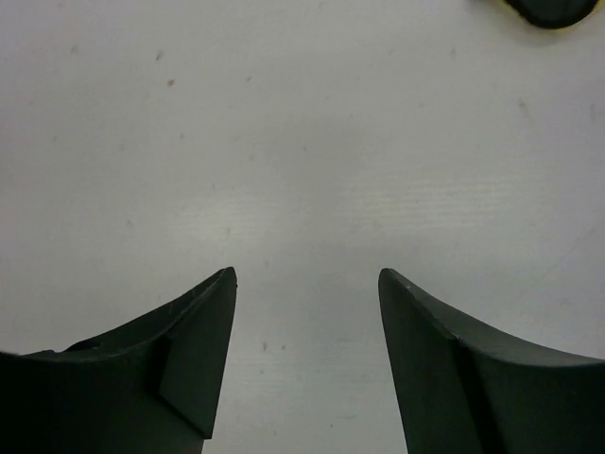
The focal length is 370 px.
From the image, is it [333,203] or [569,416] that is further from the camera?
[333,203]

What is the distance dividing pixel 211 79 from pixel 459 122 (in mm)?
198

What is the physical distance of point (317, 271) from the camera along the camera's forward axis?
0.929 ft

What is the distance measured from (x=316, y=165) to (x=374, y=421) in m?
0.196

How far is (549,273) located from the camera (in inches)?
9.71

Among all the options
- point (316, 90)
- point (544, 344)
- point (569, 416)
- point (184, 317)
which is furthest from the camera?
point (316, 90)

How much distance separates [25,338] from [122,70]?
0.264m

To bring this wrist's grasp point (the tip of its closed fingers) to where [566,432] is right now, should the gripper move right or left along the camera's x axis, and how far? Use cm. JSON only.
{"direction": "right", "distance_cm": 3.4}

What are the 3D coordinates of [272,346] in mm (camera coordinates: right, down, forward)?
(-29, 89, 291)

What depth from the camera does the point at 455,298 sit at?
260 millimetres

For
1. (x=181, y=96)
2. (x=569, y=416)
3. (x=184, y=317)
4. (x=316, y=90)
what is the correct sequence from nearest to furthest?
1. (x=569, y=416)
2. (x=184, y=317)
3. (x=316, y=90)
4. (x=181, y=96)

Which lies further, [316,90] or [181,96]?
[181,96]

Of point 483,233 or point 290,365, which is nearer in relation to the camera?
point 483,233

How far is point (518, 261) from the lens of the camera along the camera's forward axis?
0.251 meters

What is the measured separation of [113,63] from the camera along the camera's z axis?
32.6 centimetres

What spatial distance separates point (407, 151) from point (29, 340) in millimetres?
379

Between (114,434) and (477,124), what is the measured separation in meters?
0.269

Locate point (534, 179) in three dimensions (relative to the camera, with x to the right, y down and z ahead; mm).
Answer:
(152, -36, 249)

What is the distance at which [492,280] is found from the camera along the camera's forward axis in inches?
10.03

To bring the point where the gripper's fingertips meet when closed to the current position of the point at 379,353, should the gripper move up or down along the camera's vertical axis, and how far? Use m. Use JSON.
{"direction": "down", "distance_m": 0.070}

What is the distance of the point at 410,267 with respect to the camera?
26.7 centimetres

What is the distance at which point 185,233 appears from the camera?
1.014ft

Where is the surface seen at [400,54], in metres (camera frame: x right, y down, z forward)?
(0.066, -0.130, 0.270)

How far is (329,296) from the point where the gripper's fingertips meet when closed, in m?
0.136

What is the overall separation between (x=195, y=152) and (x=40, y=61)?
189mm

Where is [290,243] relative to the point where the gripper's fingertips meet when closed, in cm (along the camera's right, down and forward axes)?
(-1.4, -1.0, 13.9)

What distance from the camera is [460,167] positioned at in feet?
0.853
